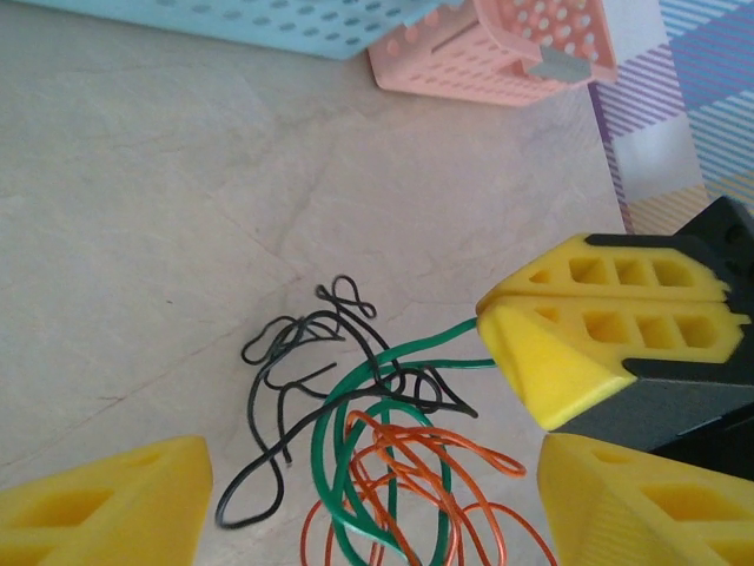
Keeping the gripper fixed, to line up with it the blue basket at (325, 28) would have to be pushed in this view to the right.
In the photo, the pink basket at (488, 32) appears, relative to the blue basket at (325, 28), more to the right.
